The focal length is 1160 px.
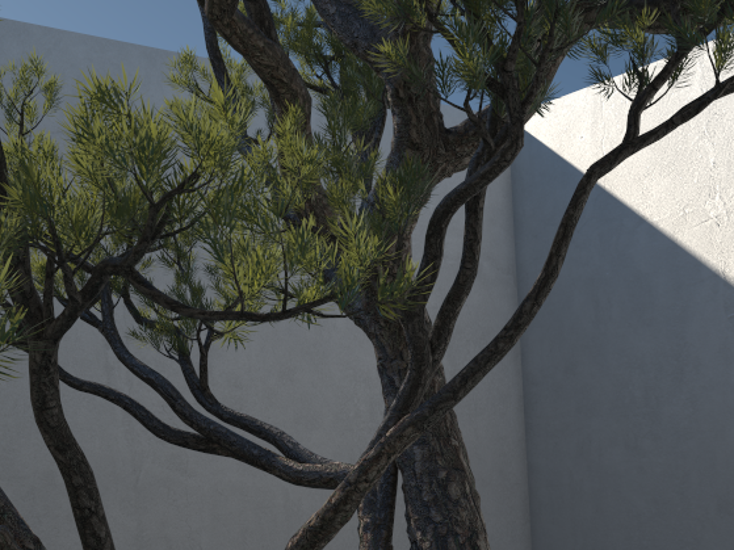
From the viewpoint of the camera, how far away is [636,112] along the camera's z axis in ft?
4.79

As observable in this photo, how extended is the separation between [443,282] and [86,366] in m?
2.01

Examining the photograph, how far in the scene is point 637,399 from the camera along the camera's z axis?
5.62 metres

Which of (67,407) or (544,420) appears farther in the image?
(544,420)

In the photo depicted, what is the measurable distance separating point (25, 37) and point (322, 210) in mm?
3297

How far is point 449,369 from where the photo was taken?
5.94 meters

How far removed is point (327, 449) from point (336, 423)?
14cm

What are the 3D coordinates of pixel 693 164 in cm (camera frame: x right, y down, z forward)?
(151, -50, 546)

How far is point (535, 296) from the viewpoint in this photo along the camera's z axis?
1.47 metres

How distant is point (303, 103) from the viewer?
5.89 feet

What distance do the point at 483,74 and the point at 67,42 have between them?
386cm

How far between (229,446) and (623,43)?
1139 mm

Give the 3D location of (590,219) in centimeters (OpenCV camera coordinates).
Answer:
(113, -27, 595)

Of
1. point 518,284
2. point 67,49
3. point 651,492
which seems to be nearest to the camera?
point 67,49

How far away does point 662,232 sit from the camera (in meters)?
5.58

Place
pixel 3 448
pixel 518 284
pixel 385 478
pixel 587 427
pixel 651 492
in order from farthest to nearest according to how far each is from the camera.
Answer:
1. pixel 518 284
2. pixel 587 427
3. pixel 651 492
4. pixel 3 448
5. pixel 385 478

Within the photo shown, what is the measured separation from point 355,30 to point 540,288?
70 cm

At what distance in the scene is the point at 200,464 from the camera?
4984 mm

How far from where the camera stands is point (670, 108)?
5601mm

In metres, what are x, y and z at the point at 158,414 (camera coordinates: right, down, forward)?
(-0.88, 0.59, 4.91)

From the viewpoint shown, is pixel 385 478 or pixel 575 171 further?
pixel 575 171

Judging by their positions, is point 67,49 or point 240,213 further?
point 67,49

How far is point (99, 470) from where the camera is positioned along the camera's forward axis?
15.4ft
